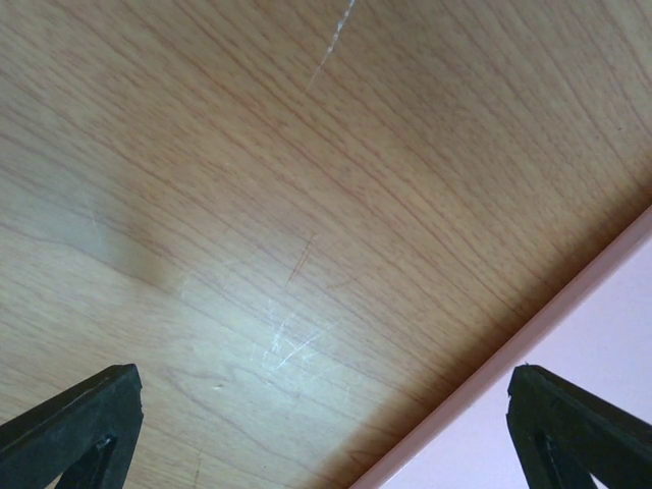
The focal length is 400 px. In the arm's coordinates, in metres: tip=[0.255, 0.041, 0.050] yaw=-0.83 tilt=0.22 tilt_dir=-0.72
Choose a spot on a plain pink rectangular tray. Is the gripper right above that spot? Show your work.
Plain pink rectangular tray: pixel (589, 336)
Where the gripper would land: (299, 306)
Error right in the picture ≈ 0.118 m
Error up in the picture ≈ -0.028 m
Picture right, in the arm's axes = (cos(yaw), sin(yaw)) = (cos(-0.83), sin(-0.83)) = (0.675, -0.738)
Picture up, in the arm's axes = (-sin(yaw), cos(yaw)) = (0.738, 0.675)
Move = error right × picture right + error up × picture up = 0.118 × (0.675, -0.738) + (-0.028) × (0.738, 0.675) = (0.059, -0.106) m
Target = tip + move = (0.255, 0.041) + (0.059, -0.106) = (0.314, -0.065) m
Distance to move = √(0.059² + (-0.106)²) = 0.121 m
Lined up (within 0.02 m)? 0.121 ≥ 0.02, so no
